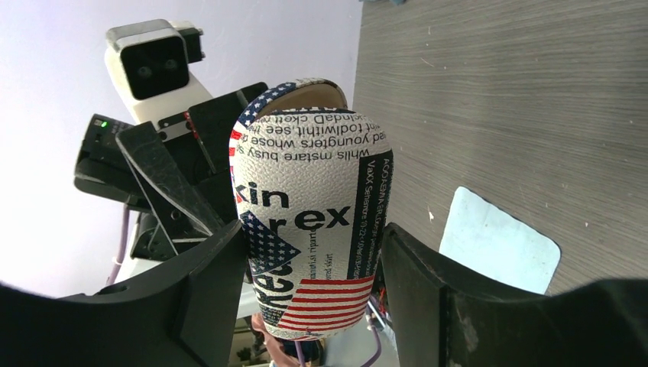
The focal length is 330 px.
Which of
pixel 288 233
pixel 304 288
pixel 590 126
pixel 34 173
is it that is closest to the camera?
pixel 288 233

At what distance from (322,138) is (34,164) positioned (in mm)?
755

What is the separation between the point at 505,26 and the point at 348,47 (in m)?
0.42

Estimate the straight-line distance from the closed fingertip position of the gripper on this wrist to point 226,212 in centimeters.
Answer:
10.8

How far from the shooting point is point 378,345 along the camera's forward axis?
56.6 cm

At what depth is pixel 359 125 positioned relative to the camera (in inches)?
4.42

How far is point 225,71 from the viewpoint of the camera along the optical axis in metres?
0.66

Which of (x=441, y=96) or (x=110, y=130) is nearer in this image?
(x=110, y=130)

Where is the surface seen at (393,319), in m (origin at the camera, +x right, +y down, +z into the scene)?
(0.028, 0.051, 0.127)

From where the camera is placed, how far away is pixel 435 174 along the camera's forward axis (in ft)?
1.41

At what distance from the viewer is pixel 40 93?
59.1cm

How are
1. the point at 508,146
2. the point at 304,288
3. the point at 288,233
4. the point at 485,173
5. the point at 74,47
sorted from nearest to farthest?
the point at 288,233 → the point at 304,288 → the point at 508,146 → the point at 485,173 → the point at 74,47

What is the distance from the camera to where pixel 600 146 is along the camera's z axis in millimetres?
240

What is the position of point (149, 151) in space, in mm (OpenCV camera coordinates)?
(-104, -22, 199)

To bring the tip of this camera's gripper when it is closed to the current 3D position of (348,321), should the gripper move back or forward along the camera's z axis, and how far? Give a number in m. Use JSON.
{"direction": "forward", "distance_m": 0.022}

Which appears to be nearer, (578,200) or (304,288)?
(304,288)

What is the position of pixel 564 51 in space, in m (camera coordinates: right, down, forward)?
(0.197, -0.110, 0.264)

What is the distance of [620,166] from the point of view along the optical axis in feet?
0.75

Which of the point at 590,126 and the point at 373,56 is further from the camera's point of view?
the point at 373,56

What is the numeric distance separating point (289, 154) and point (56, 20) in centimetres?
68.8

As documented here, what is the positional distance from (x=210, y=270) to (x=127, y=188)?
23.8cm

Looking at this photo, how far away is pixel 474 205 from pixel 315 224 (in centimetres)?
29.3

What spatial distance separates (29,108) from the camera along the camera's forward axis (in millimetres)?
594

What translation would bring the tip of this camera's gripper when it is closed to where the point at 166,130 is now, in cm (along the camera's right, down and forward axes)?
(-10.2, -5.7, 7.6)

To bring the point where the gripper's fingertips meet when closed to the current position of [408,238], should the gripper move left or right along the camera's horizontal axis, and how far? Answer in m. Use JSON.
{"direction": "right", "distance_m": 0.035}

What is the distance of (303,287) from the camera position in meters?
0.15
